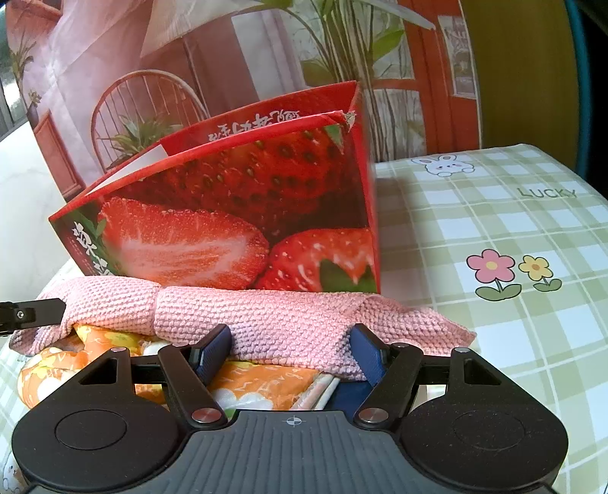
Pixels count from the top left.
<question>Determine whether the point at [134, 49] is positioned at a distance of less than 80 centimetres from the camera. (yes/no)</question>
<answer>yes</answer>
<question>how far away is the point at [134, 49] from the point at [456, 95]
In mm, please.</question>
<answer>654 millimetres</answer>
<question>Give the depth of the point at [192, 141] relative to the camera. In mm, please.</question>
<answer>373 millimetres</answer>
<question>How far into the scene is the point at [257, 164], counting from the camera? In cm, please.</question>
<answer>13.3 centimetres</answer>
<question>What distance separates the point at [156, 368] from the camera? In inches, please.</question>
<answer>3.3 inches</answer>
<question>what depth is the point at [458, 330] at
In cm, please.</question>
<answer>11.4 centimetres</answer>
